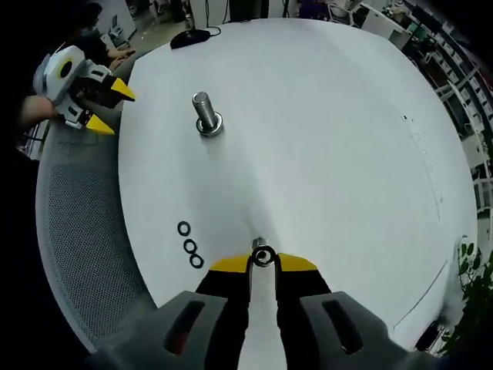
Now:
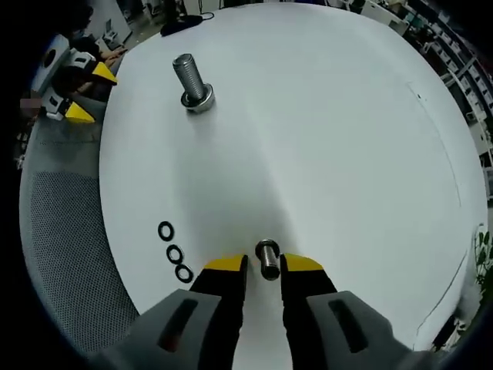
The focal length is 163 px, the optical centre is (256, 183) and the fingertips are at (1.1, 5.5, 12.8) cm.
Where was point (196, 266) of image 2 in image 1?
[206, 256]
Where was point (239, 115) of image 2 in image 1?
[242, 141]
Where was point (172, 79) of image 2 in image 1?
[184, 99]
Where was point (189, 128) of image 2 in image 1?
[202, 149]
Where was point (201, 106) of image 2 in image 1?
[213, 133]
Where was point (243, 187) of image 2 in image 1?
[244, 199]
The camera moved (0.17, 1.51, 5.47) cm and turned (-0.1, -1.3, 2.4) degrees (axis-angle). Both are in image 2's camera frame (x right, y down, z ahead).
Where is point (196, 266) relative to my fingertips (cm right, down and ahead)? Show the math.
In image 1: (206, 256)
Lens distortion: too large to triangulate
Depth ~ 12.8 cm
Right of the camera ~ -5.6 cm
Down from the camera ~ 7.6 cm
From the fingertips = (right, down, depth) - fingertips = (-5.6, 7.6, 12.8) - (1.1, 5.5, 12.8) = (-6.7, 2.1, 0.0) cm
Between the fingers? no
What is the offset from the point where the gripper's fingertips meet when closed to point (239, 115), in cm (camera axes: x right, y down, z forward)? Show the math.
In image 1: (242, 141)
Lens distortion: too large to triangulate
Depth ~ 15.9 cm
Right of the camera ~ -1.9 cm
Down from the camera ~ -7.1 cm
From the fingertips = (right, down, depth) - fingertips = (-1.9, -7.1, 15.9) - (1.1, 5.5, 12.8) = (-3.0, -12.6, 3.1) cm
Between the fingers? no
